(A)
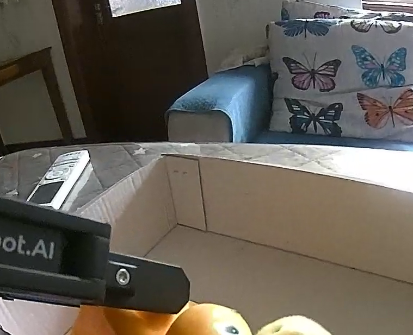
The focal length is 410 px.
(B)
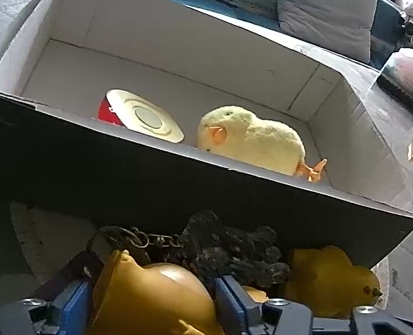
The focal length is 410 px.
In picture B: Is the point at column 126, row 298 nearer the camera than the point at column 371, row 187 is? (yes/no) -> yes
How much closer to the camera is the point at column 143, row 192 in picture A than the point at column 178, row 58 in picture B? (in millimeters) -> 63 millimetres
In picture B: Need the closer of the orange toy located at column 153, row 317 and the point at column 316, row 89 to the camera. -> the orange toy located at column 153, row 317
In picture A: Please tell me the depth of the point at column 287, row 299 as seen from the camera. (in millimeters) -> around 252 millimetres
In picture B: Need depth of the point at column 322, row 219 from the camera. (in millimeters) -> around 235 millimetres
